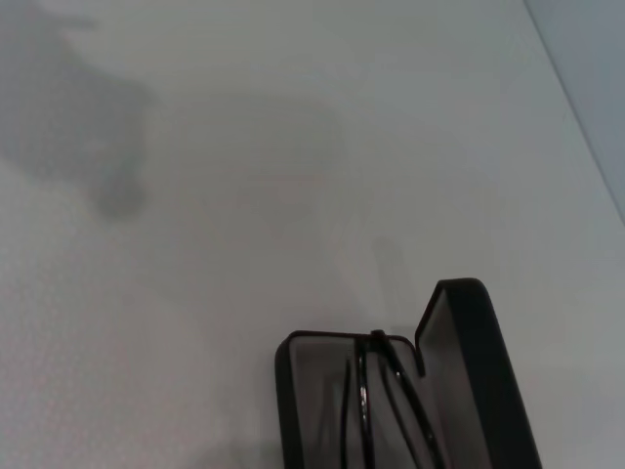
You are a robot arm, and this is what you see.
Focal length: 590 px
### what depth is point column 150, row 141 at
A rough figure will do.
0.29 m

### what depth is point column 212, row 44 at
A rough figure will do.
0.34 m

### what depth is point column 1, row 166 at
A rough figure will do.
0.26 m

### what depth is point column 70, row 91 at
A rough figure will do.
0.29 m

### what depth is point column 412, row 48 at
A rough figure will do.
0.43 m

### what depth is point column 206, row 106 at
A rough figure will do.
0.32 m

